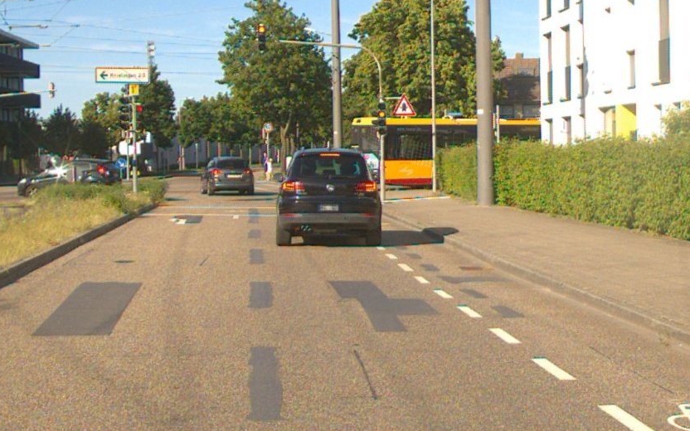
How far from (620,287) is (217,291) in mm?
4492

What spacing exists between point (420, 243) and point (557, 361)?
13.7 metres

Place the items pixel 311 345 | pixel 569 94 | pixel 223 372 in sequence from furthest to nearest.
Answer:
1. pixel 569 94
2. pixel 311 345
3. pixel 223 372

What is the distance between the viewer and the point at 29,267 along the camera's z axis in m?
18.3

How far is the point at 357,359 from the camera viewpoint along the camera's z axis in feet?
33.4

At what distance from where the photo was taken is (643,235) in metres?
21.1

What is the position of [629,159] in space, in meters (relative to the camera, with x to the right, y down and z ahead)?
(5.13, -0.95, 23.83)

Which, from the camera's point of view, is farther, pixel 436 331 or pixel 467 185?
pixel 467 185

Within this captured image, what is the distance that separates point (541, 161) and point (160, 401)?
924 inches

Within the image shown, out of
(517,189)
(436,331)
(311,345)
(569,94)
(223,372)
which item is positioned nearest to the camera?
(223,372)

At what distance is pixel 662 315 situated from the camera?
11982 mm

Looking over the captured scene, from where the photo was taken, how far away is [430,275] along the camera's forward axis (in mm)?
17473

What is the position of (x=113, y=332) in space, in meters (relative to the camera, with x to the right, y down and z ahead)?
(-1.97, 0.95, 11.78)

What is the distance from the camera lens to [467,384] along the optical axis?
9.01 m

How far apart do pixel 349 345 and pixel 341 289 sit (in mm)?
4482

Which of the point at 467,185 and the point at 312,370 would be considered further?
the point at 467,185

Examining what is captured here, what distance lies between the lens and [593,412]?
7957 mm

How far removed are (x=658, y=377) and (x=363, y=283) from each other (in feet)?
23.6

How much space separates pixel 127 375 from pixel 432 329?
10.8 feet

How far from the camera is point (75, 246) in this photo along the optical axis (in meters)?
22.8

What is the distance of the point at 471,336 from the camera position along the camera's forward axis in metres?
11.5

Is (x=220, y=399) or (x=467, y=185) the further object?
(x=467, y=185)

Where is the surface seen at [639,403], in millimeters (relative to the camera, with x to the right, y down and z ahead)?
(1843, 1122, 8292)
